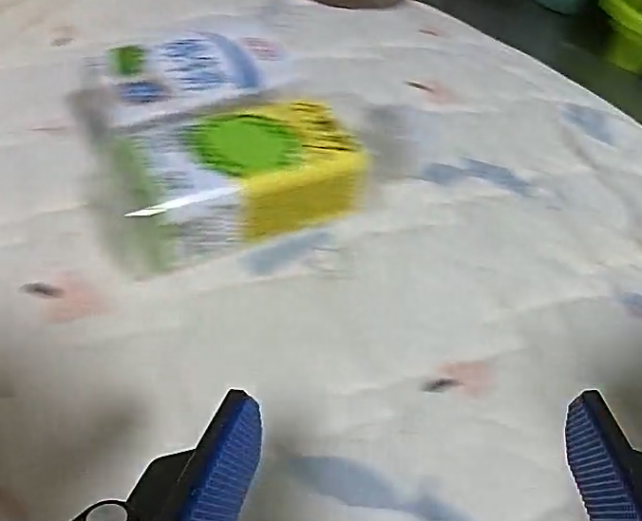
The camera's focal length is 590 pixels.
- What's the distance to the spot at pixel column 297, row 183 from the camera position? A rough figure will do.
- 10in or so.
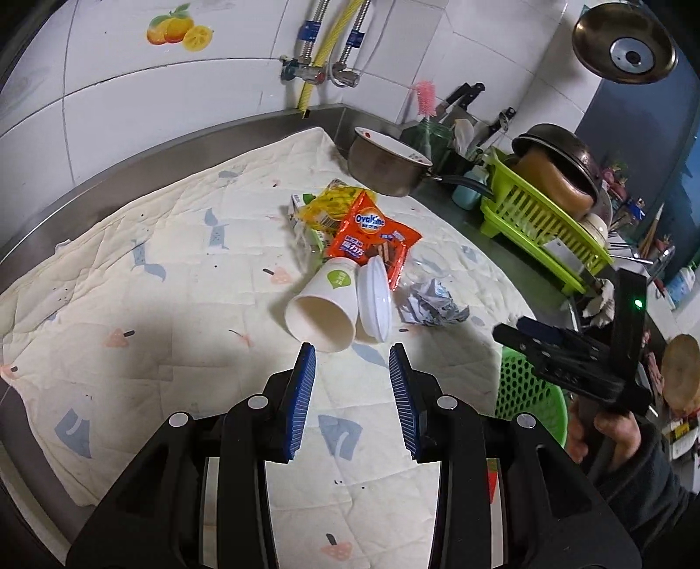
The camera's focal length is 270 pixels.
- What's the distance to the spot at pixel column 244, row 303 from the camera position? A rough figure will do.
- 11in or so.
